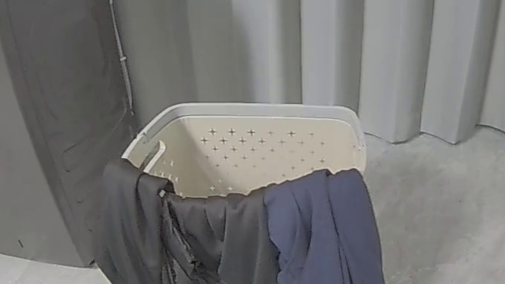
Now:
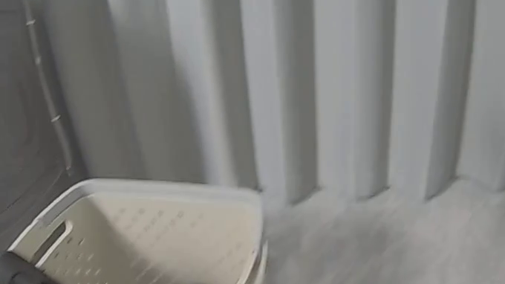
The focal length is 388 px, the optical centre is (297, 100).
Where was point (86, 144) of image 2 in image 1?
[140, 89]
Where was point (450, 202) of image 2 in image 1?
[476, 147]
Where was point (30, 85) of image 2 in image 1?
[105, 22]
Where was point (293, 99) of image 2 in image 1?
[345, 47]
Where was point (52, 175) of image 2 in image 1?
[119, 113]
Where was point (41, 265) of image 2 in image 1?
[145, 178]
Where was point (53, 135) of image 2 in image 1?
[120, 74]
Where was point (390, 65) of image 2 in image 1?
[430, 20]
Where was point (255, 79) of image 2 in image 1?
[309, 28]
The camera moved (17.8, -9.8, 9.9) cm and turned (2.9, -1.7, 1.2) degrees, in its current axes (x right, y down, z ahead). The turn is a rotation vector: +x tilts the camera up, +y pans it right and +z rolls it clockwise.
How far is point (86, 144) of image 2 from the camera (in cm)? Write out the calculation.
Same point in image 1: (140, 89)
Lens distortion: too large to triangulate
Depth ≈ 107.4 cm
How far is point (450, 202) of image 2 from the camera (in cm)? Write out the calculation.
Same point in image 1: (476, 147)
Lens distortion: too large to triangulate
Depth ≈ 108.5 cm
